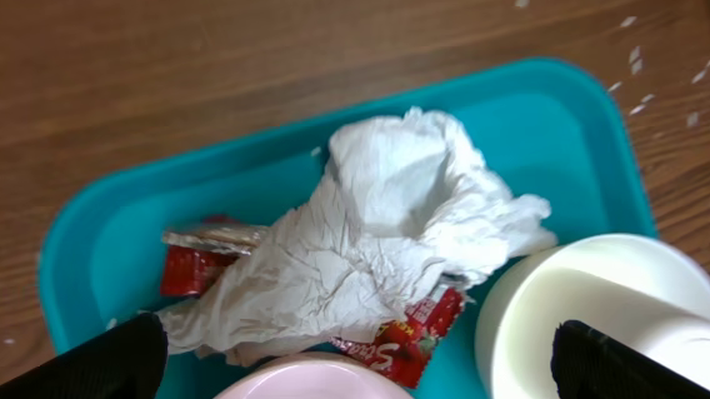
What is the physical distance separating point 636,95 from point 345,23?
0.178 m

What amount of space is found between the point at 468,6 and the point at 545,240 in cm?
13.8

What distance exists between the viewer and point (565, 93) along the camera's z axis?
0.222 meters

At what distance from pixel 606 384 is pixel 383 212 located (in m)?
0.119

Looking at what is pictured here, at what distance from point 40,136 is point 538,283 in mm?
251

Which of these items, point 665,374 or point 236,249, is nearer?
point 665,374

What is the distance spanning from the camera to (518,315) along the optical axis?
0.578 feet

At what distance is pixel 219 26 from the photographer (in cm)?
21.5

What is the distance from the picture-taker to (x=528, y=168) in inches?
8.93

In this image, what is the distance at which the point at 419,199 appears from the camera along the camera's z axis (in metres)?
0.198

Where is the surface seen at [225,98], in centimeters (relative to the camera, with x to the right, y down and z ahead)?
(-6.8, -5.4, 21.5)

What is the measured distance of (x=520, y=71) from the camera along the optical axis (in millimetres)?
213

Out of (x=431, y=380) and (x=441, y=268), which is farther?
(x=431, y=380)

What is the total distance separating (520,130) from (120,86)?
21.7 centimetres

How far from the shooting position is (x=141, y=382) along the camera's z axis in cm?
8.6

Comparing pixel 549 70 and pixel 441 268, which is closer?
pixel 441 268

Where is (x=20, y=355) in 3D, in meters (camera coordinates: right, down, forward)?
(-0.164, 0.076, 0.201)

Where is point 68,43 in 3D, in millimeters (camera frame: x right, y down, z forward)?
(-148, -81, 208)

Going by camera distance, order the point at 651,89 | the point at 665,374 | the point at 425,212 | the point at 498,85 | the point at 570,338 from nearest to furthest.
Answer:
the point at 665,374, the point at 570,338, the point at 425,212, the point at 498,85, the point at 651,89

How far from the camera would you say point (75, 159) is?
0.678 ft

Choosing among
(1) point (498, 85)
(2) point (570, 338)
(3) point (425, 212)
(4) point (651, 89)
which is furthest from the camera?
(4) point (651, 89)

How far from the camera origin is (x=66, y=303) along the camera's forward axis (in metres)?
0.189

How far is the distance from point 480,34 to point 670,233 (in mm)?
164
